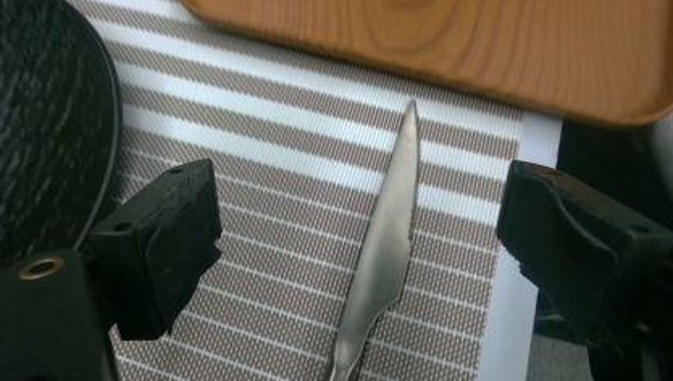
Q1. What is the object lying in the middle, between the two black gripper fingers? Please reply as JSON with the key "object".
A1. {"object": "knife"}

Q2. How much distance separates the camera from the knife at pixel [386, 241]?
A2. About 15.7cm.

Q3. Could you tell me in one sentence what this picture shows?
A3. A metal table knife lies on a brown and white striped mat between two black gripper fingers, with a brown wood-look object above it and a dark rounded object to the left.

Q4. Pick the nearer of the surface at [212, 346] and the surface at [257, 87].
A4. Pretty sure it's the surface at [212, 346].

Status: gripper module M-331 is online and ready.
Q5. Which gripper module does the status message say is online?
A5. The gripper module online is M-331.

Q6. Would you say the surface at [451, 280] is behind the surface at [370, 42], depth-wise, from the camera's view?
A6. No

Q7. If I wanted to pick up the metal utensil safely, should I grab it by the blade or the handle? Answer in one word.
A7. Handle

